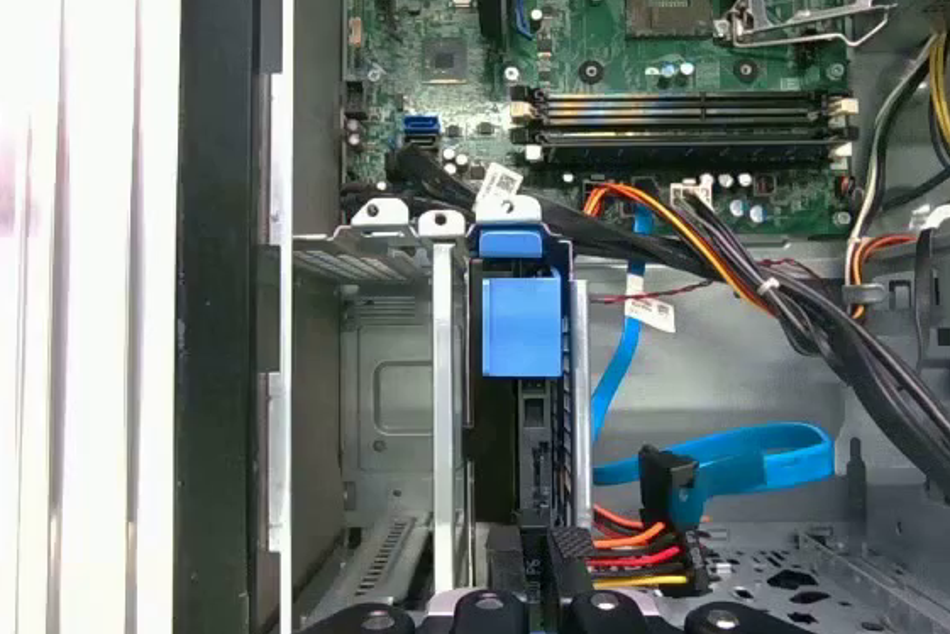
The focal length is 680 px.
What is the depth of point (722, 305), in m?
0.327
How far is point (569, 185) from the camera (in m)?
0.306
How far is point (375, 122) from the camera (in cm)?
31.3
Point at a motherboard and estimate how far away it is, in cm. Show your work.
Location: (539, 29)
Edges: (346, 61), (847, 61)
Span in the image = 847 - 346 = 501 px
Real span ≈ 23.7 cm
Distance = focal length × real span / span in the image = 680 × 23.7 / 501 = 32.2 cm
